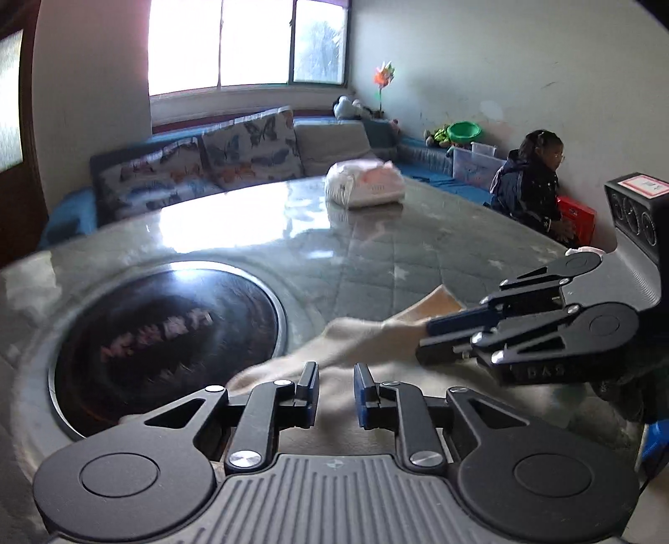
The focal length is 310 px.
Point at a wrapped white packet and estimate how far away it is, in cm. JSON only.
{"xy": [366, 184], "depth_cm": 48.1}
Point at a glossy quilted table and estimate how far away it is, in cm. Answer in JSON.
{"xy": [376, 251], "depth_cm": 36.6}
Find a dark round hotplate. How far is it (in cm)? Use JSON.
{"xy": [167, 343], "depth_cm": 23.1}
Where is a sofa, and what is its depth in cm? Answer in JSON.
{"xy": [234, 155], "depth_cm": 161.6}
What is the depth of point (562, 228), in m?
1.20
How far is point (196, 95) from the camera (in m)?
1.91
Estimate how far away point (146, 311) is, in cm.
26.0
